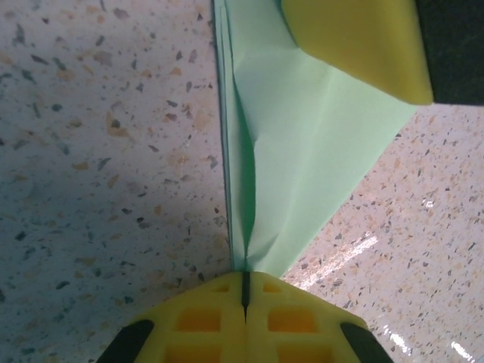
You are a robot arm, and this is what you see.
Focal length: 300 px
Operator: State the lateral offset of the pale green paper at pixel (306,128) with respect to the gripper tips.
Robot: 1.8 cm right.
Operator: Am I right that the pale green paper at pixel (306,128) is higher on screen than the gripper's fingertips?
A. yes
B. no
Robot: A. yes
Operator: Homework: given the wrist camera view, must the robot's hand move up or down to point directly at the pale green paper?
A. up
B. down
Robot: A. up
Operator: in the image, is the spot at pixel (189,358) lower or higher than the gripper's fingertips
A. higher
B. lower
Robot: B. lower
